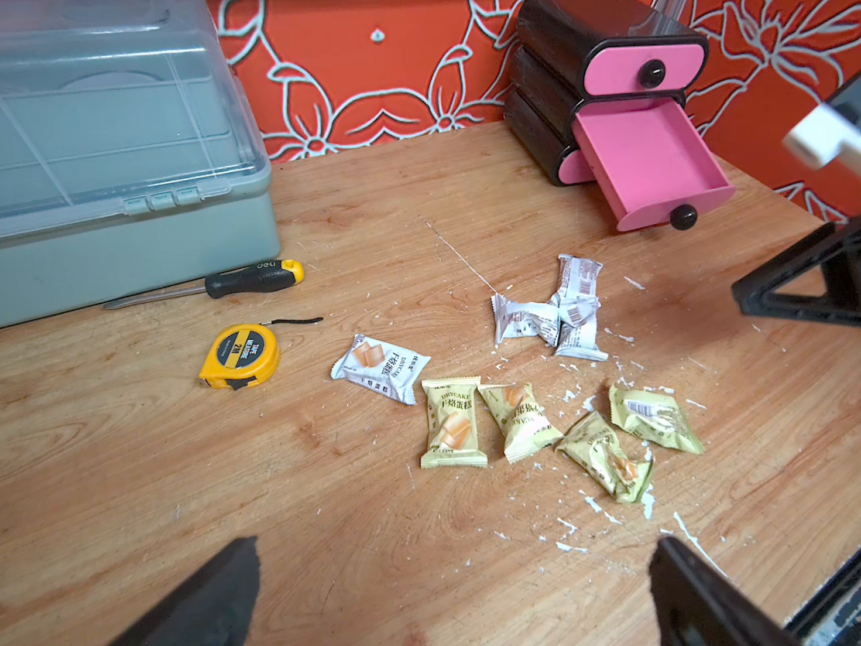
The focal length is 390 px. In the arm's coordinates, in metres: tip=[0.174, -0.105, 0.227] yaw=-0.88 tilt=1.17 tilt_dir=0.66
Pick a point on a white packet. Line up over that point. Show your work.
White packet: pixel (379, 366)
Spot straight below the gripper: (424, 637)
Gap right in the image ≈ -0.049 m
Gap up in the image ≈ 0.191 m
Image right, in the arm's axes = (cos(yaw), sin(yaw)) = (cos(-0.88), sin(-0.88)) = (0.637, -0.771)
Image up, in the arm's axes = (-sin(yaw), cos(yaw)) = (0.771, 0.637)
Move = gap right · image right + gap up · image up = -0.049 · (0.637, -0.771) + 0.191 · (0.771, 0.637) = (0.116, 0.159) m
New position = tip + move = (0.174, -0.105) + (0.116, 0.159) = (0.290, 0.054) m
Length of the move = √(0.116² + 0.159²) = 0.197 m
Lined up to begin with (within 0.02 m)? 0.197 ≥ 0.02, so no
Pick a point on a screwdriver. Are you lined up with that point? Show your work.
Screwdriver: pixel (270, 276)
Spot straight below the gripper: (424, 637)
Gap right in the image ≈ -0.175 m
Gap up in the image ≈ 0.290 m
Image right, in the arm's axes = (cos(yaw), sin(yaw)) = (cos(-0.88), sin(-0.88)) = (0.637, -0.771)
Image up, in the arm's axes = (-sin(yaw), cos(yaw)) = (0.771, 0.637)
Move = gap right · image right + gap up · image up = -0.175 · (0.637, -0.771) + 0.290 · (0.771, 0.637) = (0.112, 0.320) m
New position = tip + move = (0.174, -0.105) + (0.112, 0.320) = (0.286, 0.215) m
Length of the move = √(0.112² + 0.320²) = 0.339 m
Lined up (within 0.02 m)? 0.339 ≥ 0.02, so no
